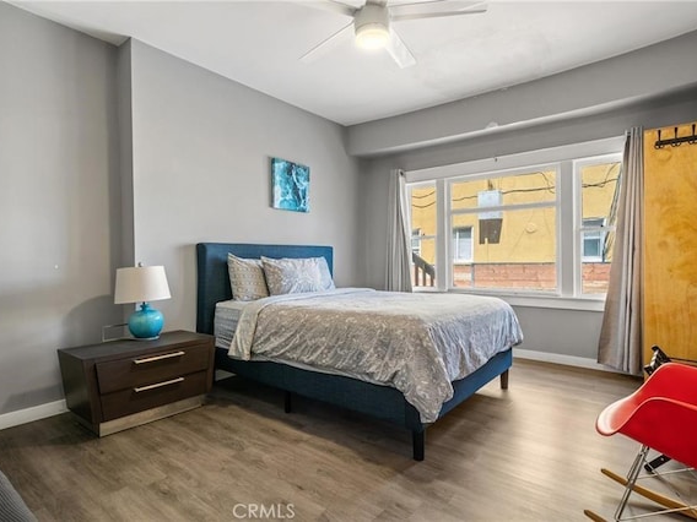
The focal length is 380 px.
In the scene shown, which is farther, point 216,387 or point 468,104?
point 468,104

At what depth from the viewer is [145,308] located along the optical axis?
287 cm

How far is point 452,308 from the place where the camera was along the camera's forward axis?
260 centimetres

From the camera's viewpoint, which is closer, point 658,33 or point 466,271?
point 658,33

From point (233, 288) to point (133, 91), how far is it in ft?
5.83

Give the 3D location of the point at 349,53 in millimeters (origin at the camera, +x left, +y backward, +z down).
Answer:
(-10, -3251, -1763)

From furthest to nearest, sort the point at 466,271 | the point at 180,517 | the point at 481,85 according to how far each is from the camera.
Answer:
the point at 466,271 > the point at 481,85 > the point at 180,517

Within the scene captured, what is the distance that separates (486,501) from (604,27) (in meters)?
3.34

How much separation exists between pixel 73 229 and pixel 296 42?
2.26 meters

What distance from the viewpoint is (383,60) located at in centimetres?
336

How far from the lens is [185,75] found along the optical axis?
341 centimetres

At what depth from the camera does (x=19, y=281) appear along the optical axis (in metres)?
2.67

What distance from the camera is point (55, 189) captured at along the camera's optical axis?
9.34 ft

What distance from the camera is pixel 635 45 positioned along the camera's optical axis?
10.2 feet

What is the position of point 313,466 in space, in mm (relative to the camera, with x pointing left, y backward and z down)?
(186, -2078, 1112)

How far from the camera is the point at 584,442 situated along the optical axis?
2.28 metres

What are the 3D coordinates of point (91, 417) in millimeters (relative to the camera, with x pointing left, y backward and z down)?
(1553, -2353, 947)

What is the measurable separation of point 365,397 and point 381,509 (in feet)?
2.19

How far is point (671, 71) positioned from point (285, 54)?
3.15 meters

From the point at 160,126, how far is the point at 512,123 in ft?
10.9

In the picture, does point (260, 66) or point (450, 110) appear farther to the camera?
point (450, 110)

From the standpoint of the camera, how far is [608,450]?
2194 mm

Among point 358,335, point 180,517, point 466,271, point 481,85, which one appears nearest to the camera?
point 180,517
